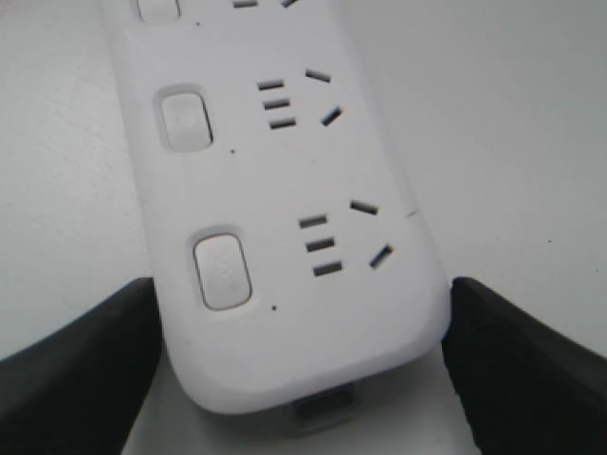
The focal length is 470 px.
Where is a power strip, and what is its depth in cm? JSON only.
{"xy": [302, 286], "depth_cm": 9.9}
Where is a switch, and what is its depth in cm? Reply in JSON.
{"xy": [220, 260], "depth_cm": 10.0}
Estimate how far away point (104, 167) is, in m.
0.14
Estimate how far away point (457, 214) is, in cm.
15.3
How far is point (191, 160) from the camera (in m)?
0.11
